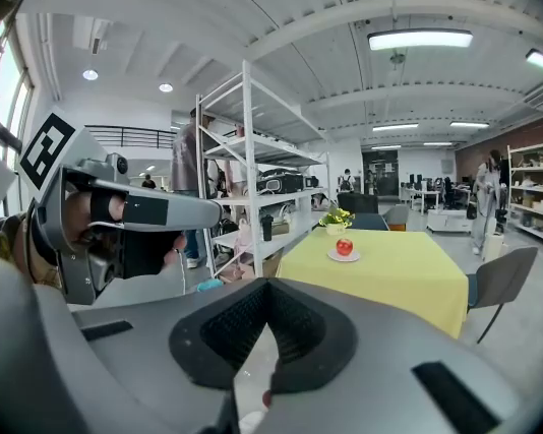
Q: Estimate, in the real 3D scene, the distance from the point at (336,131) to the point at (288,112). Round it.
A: Straight-line distance, the point at (336,131) to the point at (288,112): 4.4 meters.
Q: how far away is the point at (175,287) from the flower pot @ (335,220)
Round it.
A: In the real scene, the flower pot @ (335,220) and the point at (175,287) are separated by 1.5 meters, point to point.
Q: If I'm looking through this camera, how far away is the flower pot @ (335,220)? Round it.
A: The scene depth at the flower pot @ (335,220) is 1.0 meters.
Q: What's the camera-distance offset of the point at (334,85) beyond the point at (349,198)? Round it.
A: The point at (334,85) sits deeper in the scene than the point at (349,198), by 0.6 meters.
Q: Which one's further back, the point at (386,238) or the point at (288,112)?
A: Between the point at (386,238) and the point at (288,112), the more distant from the lens is the point at (288,112).
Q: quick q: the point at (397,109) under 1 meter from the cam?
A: no
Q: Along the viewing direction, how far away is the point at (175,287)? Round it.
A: The distance from the camera to the point at (175,287) is 1.3 meters.
